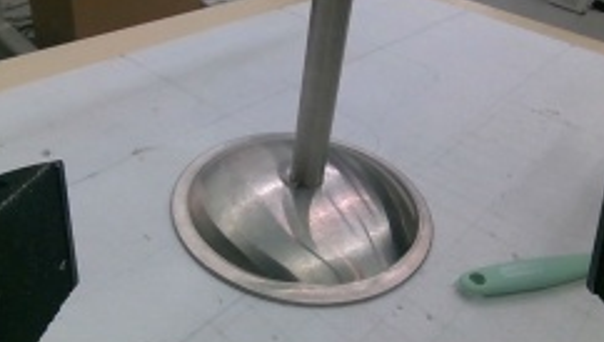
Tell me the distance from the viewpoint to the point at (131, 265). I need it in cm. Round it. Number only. 26
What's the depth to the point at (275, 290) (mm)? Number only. 260
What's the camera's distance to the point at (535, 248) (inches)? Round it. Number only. 12
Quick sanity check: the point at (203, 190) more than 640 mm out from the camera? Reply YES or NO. NO
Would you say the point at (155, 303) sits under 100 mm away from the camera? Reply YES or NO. NO
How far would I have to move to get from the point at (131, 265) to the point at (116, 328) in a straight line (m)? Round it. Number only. 0.04
